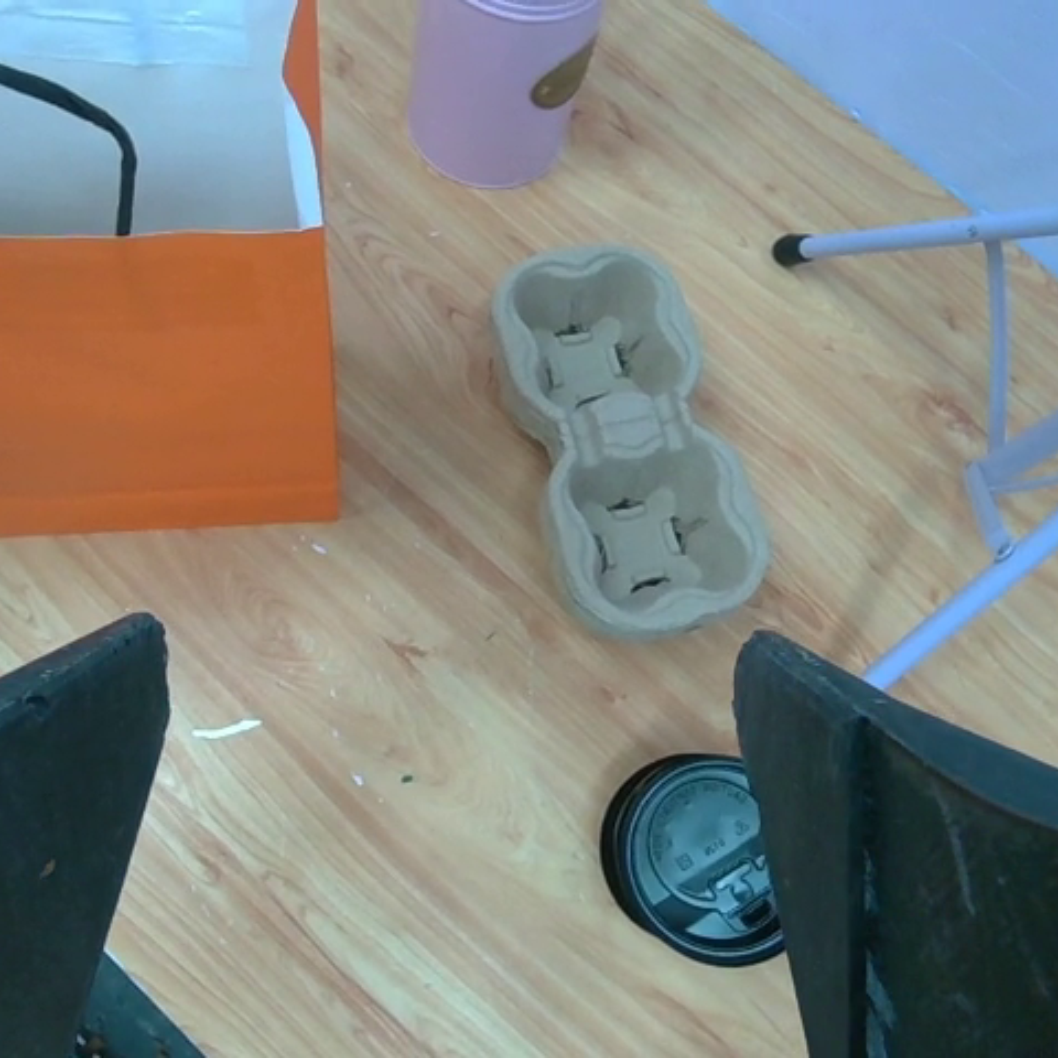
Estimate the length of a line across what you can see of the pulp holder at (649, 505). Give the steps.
Physical size ≈ 21.7 cm
Edge pixels: (561, 250), (687, 628)
Apparent size = √((687 - 561)² + (628 - 250)²) = 398 px
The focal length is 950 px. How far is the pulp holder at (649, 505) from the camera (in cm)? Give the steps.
Distance from the camera = focal length · physical size / apparent size = 950 · 21.7 / 398 = 51.8 cm
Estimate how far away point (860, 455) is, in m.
0.59
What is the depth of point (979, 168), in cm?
64.1
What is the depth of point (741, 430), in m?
0.58
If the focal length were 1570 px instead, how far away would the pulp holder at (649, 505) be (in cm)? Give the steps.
Distance from the camera = focal length · physical size / apparent size = 1570 · 21.7 / 398 = 85.6 cm
